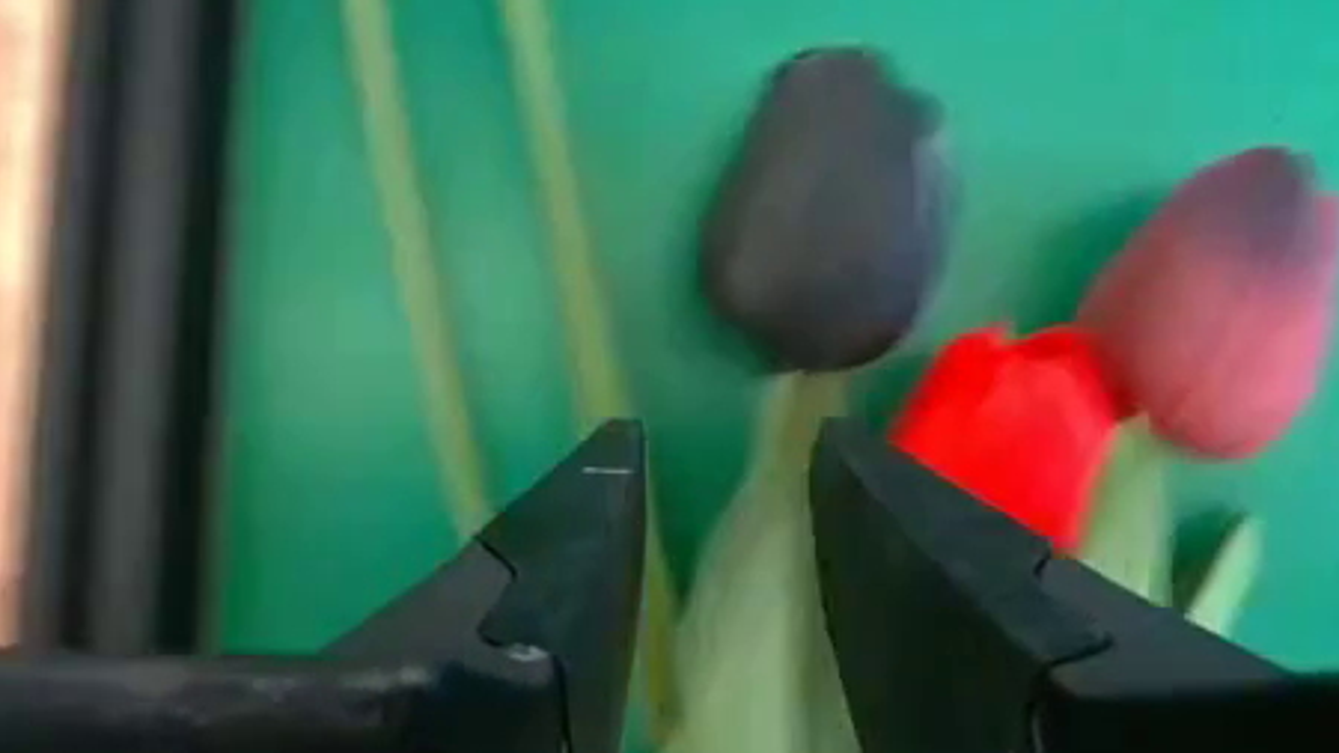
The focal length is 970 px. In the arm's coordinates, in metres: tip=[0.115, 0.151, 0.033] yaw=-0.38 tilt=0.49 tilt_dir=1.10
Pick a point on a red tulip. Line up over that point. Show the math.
Red tulip: pixel (1007, 421)
Spot straight below the gripper: (660, 453)
Error right in the image ≈ 0.045 m
Error up in the image ≈ 0.004 m
Image right, in the arm's axes = (cos(yaw), sin(yaw)) = (cos(-0.38), sin(-0.38)) = (0.929, -0.371)
Image up, in the arm's axes = (-sin(yaw), cos(yaw)) = (0.371, 0.929)
Move = error right × image right + error up × image up = 0.045 × (0.929, -0.371) + 0.004 × (0.371, 0.929) = (0.043, -0.013) m
New position = tip + move = (0.115, 0.151) + (0.043, -0.013) = (0.158, 0.138) m
Length of the move = √(0.043² + (-0.013)²) = 0.045 m
Lined up already (within 0.02 m)? 0.045 ≥ 0.02, so no
